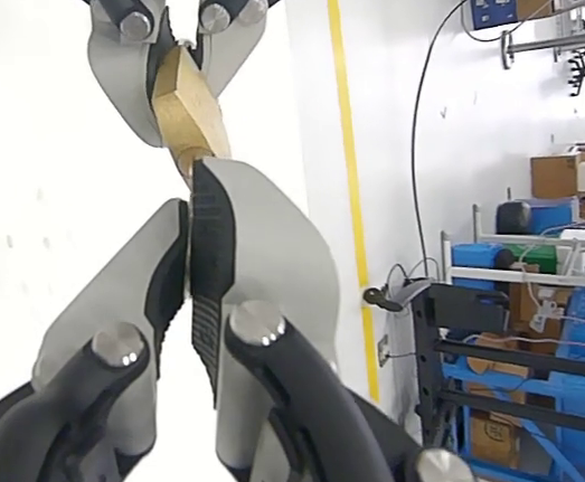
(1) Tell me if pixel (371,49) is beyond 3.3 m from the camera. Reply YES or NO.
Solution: NO.
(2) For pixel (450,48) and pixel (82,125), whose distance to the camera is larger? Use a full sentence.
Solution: Comparing pixel (82,125) and pixel (450,48), the more distant object is pixel (450,48).
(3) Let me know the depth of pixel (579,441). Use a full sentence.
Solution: In camera coordinates, pixel (579,441) has a depth of 2.87 m.
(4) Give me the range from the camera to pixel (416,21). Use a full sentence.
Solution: The depth of pixel (416,21) is 2.76 m.
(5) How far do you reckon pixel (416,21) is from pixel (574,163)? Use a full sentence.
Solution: A straight line from pixel (416,21) to pixel (574,163) would be 3.18 m long.
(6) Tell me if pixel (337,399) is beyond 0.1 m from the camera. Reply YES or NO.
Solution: NO.
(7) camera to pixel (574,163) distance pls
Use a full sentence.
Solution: Pixel (574,163) sits 5.30 m from the camera.
